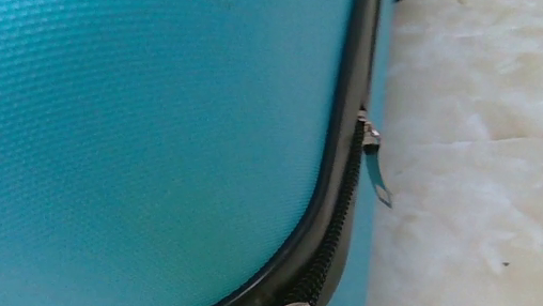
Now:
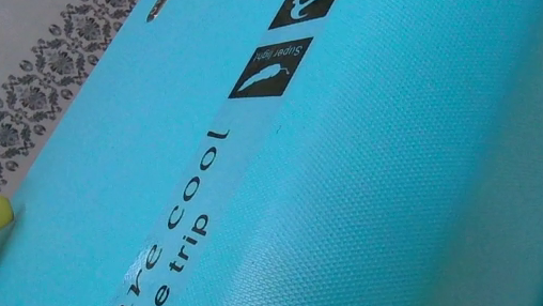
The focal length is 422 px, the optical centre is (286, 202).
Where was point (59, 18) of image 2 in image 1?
out of view
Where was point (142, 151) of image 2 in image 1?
out of view
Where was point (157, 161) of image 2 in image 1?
out of view
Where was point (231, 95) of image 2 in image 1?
out of view
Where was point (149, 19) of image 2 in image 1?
out of view
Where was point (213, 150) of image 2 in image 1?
out of view
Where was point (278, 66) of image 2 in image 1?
out of view
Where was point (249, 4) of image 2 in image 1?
out of view
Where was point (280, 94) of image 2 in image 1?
out of view
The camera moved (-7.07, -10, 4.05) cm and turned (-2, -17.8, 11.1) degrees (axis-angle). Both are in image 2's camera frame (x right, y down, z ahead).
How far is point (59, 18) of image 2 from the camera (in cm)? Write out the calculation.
Match in image 1: out of view, so can't triangulate
Estimated depth ≈ 54.3 cm
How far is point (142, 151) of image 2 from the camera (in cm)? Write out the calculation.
Match in image 1: out of view, so can't triangulate
Estimated depth ≈ 16.2 cm
